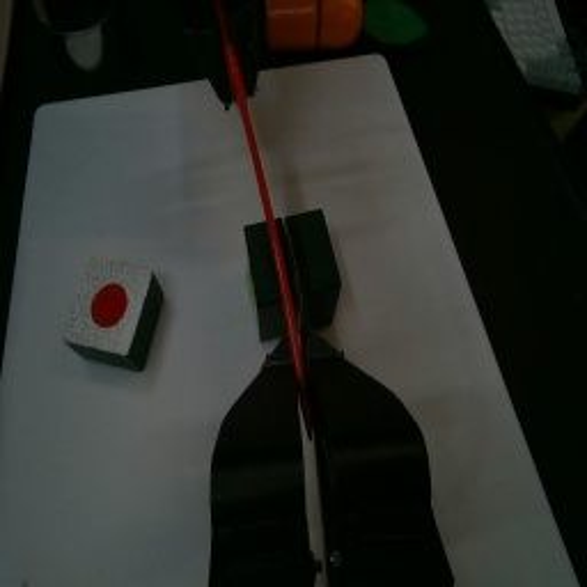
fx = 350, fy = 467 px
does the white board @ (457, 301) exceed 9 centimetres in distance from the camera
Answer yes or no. yes
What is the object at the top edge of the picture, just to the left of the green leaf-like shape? It is a rounded orange object with a dark line across it.
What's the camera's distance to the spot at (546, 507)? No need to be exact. 17 centimetres
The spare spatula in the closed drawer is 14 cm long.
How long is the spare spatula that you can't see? 14 cm
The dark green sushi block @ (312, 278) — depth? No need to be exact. 17 centimetres
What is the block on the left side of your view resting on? The block is resting on a white board.
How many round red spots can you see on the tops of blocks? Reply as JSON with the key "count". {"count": 1}
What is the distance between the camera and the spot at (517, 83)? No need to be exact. 27 centimetres
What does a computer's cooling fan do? It moves air over the parts to stop them from overheating.
